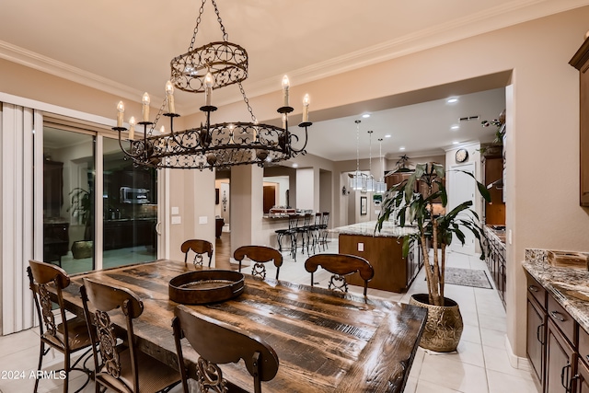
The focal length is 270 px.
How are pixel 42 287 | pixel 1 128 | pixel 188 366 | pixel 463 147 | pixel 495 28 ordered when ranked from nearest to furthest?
pixel 188 366
pixel 42 287
pixel 495 28
pixel 1 128
pixel 463 147

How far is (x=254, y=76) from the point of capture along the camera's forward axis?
3.30 meters

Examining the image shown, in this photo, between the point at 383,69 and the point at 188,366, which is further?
the point at 383,69

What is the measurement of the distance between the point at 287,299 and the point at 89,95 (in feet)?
11.6

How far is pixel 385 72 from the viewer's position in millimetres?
2740

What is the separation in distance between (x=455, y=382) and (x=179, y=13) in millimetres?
3637

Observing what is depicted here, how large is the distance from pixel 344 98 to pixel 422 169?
1144 millimetres

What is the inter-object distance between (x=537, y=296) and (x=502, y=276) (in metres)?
1.69

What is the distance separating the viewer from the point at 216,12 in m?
2.10

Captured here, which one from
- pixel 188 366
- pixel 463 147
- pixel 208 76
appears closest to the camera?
pixel 188 366

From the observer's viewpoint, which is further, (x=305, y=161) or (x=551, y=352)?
(x=305, y=161)

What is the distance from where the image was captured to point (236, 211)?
19.9 feet

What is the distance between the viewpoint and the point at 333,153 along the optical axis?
8734 mm

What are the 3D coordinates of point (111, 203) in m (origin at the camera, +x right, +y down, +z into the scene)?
(-2.49, 0.10, 3.73)

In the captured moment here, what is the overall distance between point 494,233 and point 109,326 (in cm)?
492

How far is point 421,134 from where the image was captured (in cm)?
624

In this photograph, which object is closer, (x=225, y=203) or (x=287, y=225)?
(x=287, y=225)

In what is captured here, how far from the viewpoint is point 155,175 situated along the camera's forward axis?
4.19 m

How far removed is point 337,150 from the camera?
8.27m

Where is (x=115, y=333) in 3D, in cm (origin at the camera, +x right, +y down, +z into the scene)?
(-92, 71, 141)

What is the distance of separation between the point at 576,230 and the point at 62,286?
11.4 feet

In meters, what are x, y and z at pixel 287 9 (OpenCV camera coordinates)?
(-0.05, -1.48, 2.18)

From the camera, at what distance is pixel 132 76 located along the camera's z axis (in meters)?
3.35
